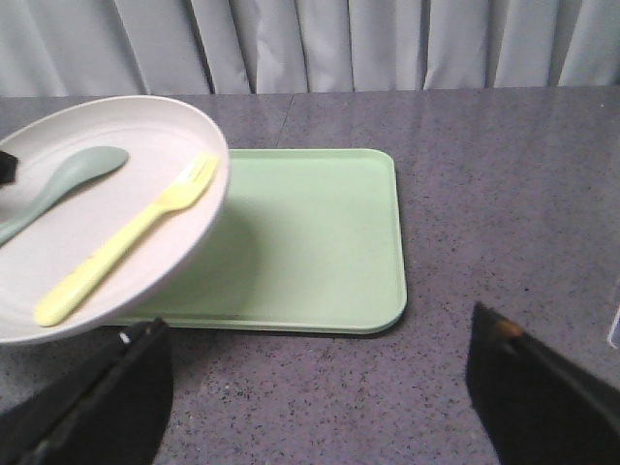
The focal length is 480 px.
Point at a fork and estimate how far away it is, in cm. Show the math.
Location: (59, 302)
Edges: (38, 324), (218, 159)
Size in the image = √((218 − 38)² + (324 − 159)²) = 244 px
Actual size ≈ 16.3 cm
Depth = focal length × actual size ÷ size in the image = 480 × 16.3 ÷ 244 = 32.1 cm
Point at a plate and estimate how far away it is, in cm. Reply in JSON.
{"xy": [162, 131], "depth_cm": 40.2}
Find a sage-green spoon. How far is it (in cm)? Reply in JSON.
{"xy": [93, 162], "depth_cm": 38.5}
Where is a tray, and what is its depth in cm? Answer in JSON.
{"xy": [300, 254], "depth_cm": 41.8}
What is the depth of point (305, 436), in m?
0.288
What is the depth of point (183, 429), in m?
0.297
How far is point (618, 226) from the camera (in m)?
0.427
